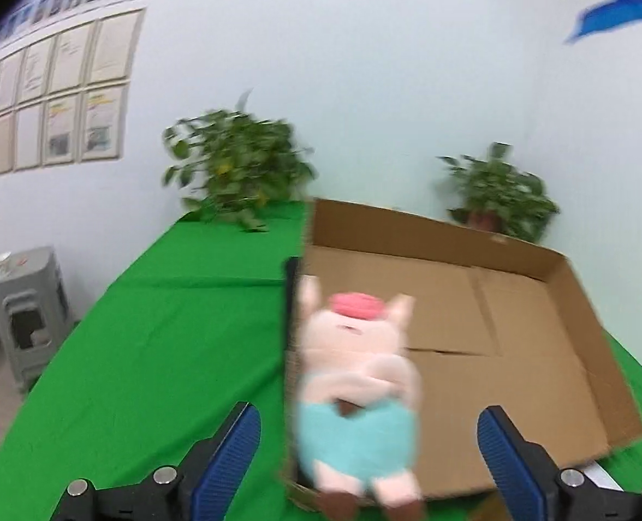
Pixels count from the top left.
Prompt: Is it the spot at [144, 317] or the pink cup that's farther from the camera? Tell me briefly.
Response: I can't answer that: there isn't a pink cup in the photo.

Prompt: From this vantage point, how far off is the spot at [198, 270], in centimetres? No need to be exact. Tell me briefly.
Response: Looks like 65 centimetres.

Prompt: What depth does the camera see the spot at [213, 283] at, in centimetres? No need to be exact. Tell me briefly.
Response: The camera is 61 centimetres from the spot at [213, 283].

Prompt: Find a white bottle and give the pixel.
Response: I can't tell, because I don't see any white bottle.

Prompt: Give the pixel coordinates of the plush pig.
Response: [358, 407]

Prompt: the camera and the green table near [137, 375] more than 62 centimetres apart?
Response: No

